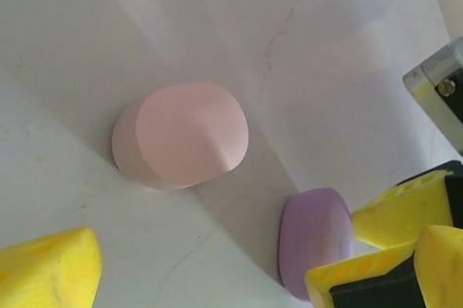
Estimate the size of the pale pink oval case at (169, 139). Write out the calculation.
Real size ≈ 5.9 cm
Edges: (113, 156), (244, 117)
Size in the image = √((244 - 113)² + (156 - 117)²) = 137 px
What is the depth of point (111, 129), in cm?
15.3
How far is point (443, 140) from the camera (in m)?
0.478
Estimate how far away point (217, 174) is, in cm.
15.5
